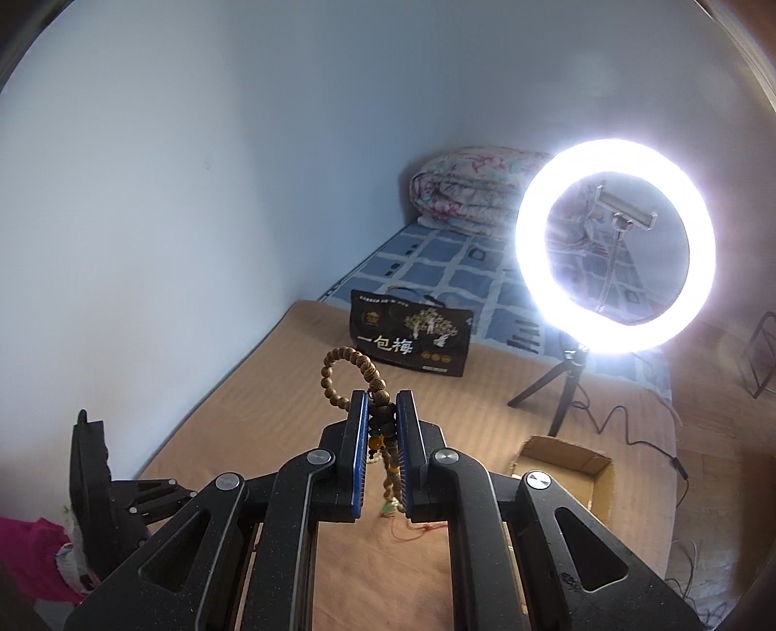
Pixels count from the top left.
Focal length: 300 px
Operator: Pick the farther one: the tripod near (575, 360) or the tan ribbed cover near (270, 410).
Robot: My answer is the tan ribbed cover.
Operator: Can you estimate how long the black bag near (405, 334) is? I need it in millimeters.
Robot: I'd say 235 mm.
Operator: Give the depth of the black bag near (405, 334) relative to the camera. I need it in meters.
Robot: That's 0.567 m.
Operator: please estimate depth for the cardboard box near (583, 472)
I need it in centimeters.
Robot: I'd say 36.9 cm.
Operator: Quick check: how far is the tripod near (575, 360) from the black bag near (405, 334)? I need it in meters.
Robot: It's about 0.312 m.
